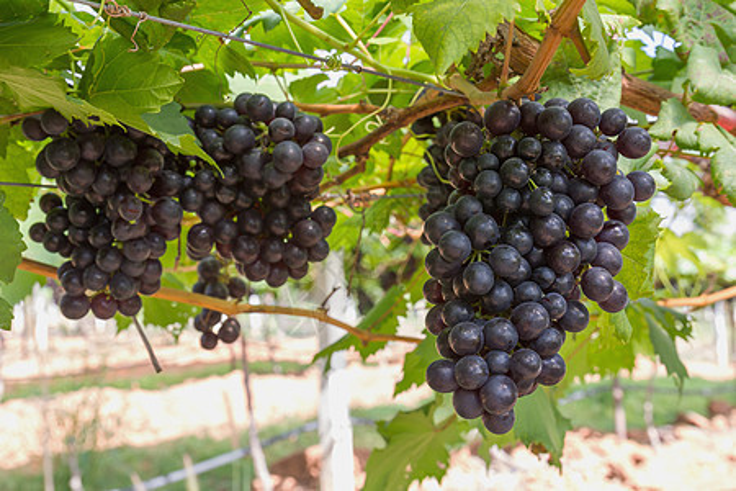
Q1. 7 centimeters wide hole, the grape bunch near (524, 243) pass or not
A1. No

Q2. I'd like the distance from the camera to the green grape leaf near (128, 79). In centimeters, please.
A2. 50.0

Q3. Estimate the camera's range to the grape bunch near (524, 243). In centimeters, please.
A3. 44.8

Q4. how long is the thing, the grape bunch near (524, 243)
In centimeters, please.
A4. 18.1

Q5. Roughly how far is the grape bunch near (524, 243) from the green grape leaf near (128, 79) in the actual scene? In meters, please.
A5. 0.254

